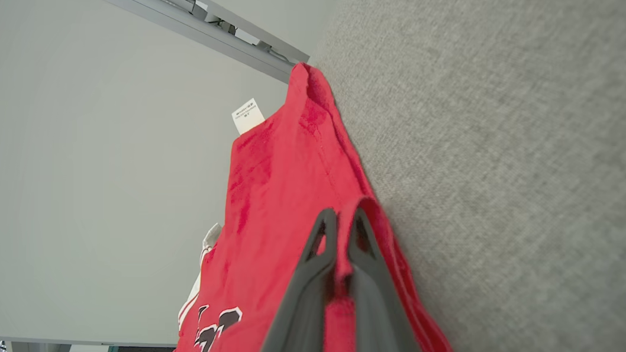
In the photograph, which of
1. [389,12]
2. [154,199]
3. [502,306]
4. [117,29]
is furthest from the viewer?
[154,199]

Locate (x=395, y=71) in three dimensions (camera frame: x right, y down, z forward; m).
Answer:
(0.035, -0.044, 0.124)

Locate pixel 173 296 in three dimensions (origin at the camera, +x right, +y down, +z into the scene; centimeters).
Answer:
(-41.0, 35.6, 86.8)

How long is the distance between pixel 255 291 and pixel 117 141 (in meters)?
0.57

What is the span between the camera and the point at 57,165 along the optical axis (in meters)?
0.60

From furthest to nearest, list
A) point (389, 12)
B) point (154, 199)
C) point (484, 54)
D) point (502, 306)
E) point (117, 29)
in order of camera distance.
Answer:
point (154, 199) → point (117, 29) → point (389, 12) → point (484, 54) → point (502, 306)

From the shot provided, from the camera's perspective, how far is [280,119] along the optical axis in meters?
0.24

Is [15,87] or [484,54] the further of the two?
[15,87]

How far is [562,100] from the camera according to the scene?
62 millimetres

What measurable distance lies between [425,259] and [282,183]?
0.13 meters

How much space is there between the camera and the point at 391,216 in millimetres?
98

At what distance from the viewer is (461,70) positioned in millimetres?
91

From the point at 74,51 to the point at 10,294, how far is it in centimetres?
67.7

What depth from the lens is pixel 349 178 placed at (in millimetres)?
123

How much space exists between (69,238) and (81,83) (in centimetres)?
38.0

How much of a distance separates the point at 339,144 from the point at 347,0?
0.14 meters

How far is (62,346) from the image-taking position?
120.3 cm

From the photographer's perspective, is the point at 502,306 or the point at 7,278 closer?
the point at 502,306

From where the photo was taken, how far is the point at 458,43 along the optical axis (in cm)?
9.6

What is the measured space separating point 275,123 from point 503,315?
0.21 metres

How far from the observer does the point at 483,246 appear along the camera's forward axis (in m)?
0.07

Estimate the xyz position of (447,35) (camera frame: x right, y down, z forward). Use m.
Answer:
(0.048, -0.050, 0.102)

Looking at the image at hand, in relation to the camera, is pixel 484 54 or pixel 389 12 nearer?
pixel 484 54
